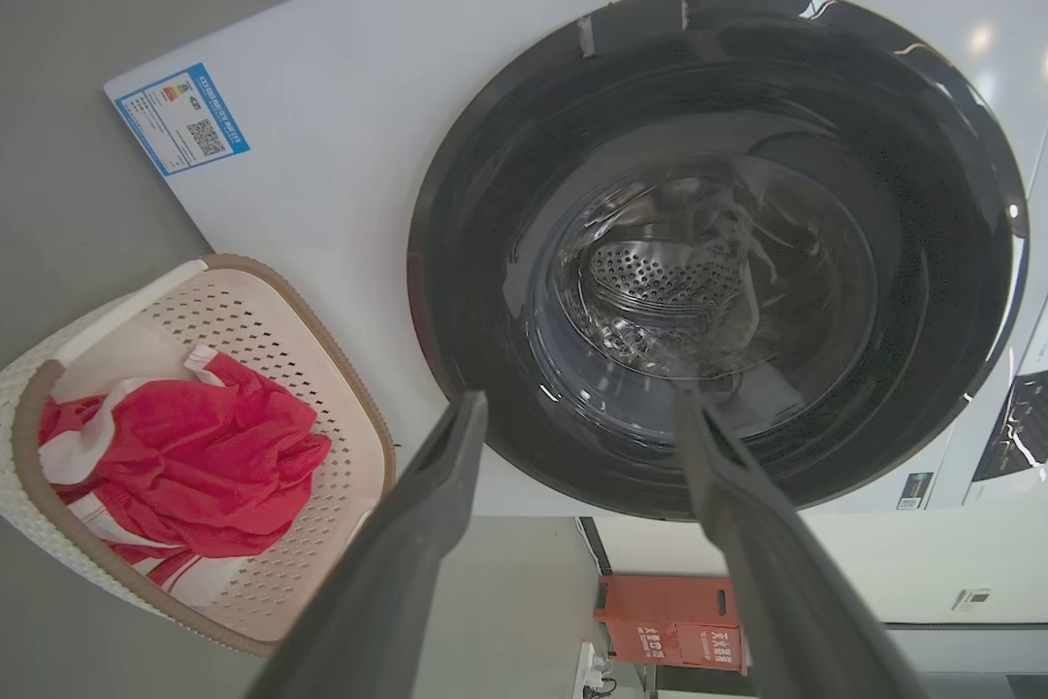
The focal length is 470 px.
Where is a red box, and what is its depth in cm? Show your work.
Position in the image: (671, 620)
Opposite edges: (669, 665), (672, 576)
Apparent size = sqrt((672 - 669)^2 + (665 - 576)^2) = 89 px
Real size: about 29.6 cm
Depth = focal length * real size / apparent size = 470 * 29.6 / 89 = 156.3 cm
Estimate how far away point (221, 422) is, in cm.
40.1
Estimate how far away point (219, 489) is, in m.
0.372
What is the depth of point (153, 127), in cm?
38.2
